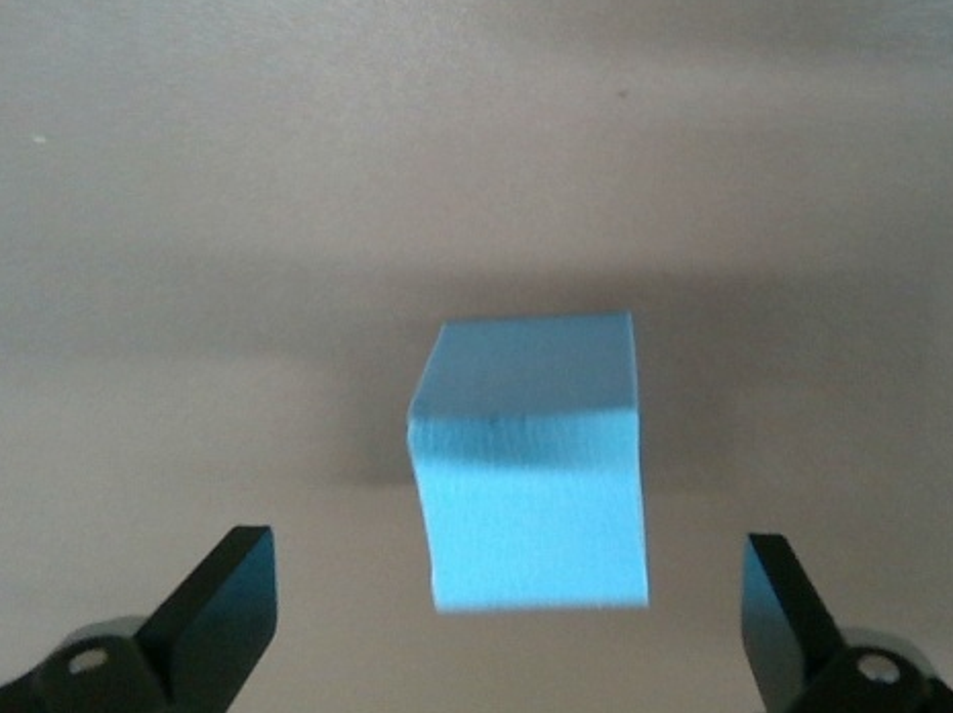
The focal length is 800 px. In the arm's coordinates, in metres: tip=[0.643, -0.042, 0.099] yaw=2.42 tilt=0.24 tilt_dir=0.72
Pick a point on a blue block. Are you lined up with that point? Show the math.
Blue block: at (523, 418)
Where the gripper would land: (519, 505)
Gap right in the image ≈ 0.001 m
Gap up in the image ≈ 0.023 m
Image right, in the arm's axes = (cos(yaw), sin(yaw)) = (cos(2.42), sin(2.42)) = (-0.751, 0.661)
Image up, in the arm's axes = (-sin(yaw), cos(yaw)) = (-0.661, -0.751)
Move = gap right × image right + gap up × image up = 0.001 × (-0.751, 0.661) + 0.023 × (-0.661, -0.751) = (-0.016, -0.017) m
Target = tip + move = (0.643, -0.042) + (-0.016, -0.017) = (0.627, -0.059) m
Length of the move = √((-0.016)² + (-0.017)²) = 0.023 m
Lined up (within 0.02 m)? 0.023 ≥ 0.02, so no
